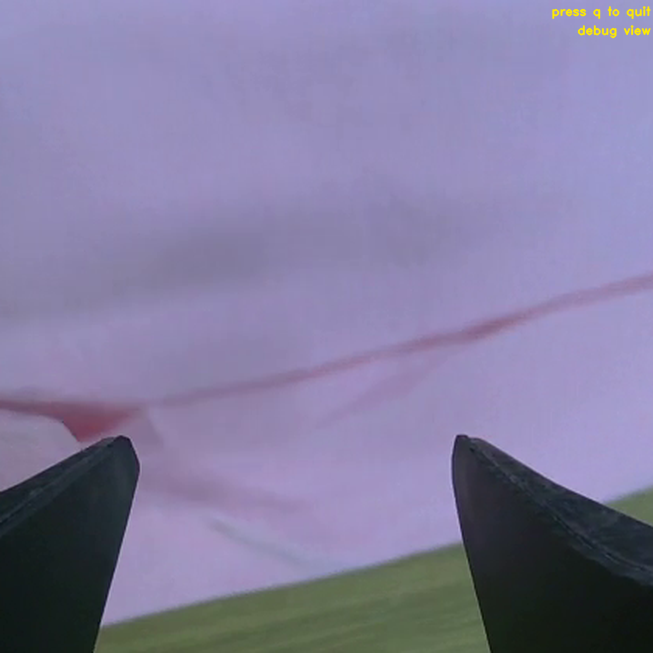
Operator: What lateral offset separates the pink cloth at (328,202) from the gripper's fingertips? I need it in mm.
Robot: Right 11 millimeters
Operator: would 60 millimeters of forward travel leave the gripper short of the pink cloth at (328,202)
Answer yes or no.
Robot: Yes
